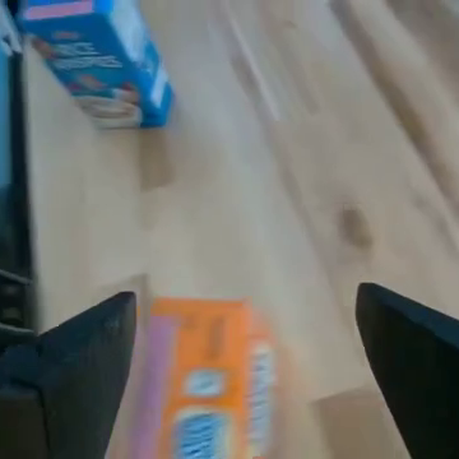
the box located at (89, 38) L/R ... left
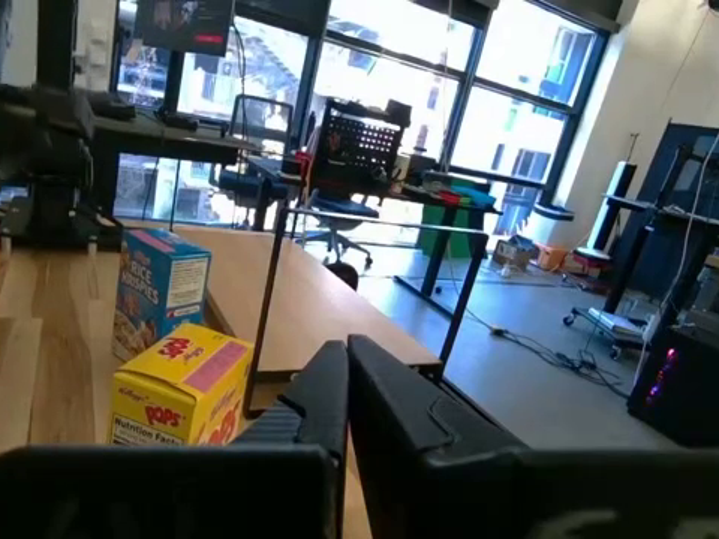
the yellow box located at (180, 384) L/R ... left
